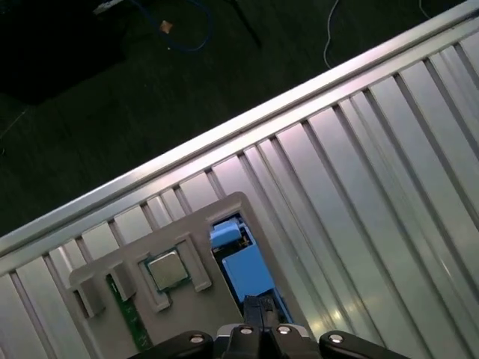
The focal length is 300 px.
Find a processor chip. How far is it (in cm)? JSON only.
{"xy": [167, 269], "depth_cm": 29.7}
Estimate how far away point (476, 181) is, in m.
0.324
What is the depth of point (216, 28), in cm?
116.9
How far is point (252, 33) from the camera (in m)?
1.158
